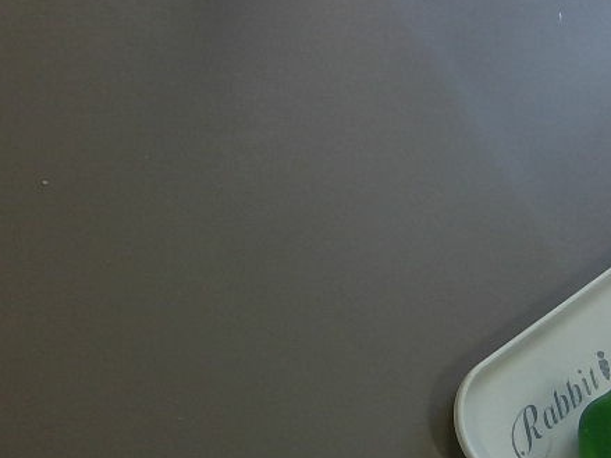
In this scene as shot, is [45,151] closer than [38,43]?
Yes

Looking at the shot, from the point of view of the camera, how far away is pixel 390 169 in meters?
0.378

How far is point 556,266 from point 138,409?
0.251 meters

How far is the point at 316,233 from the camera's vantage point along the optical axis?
350mm

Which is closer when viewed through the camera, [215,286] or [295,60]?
[215,286]

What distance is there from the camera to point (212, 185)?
0.345 meters

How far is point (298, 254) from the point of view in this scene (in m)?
0.343

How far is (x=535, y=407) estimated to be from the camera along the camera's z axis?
343 mm

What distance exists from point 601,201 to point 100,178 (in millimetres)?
306

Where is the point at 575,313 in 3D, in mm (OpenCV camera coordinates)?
(160, 50, 372)

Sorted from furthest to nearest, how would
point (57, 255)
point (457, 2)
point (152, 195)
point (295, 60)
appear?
point (457, 2), point (295, 60), point (152, 195), point (57, 255)

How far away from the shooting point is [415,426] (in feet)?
1.060

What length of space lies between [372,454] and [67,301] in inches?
6.35

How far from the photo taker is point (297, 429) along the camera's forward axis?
308mm

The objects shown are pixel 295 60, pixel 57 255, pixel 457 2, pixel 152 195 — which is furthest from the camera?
pixel 457 2

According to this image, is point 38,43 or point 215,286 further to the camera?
point 38,43

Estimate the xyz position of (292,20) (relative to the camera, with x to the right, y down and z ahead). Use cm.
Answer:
(-0.7, -12.6, 40.0)

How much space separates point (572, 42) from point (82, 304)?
37.4 centimetres

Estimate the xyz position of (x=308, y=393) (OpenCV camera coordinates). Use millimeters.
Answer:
(1, 81, 316)

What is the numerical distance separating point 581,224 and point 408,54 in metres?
0.154

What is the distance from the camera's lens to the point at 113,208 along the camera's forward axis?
12.88 inches

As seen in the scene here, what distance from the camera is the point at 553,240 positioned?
15.38 inches

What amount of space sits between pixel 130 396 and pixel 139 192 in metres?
0.101
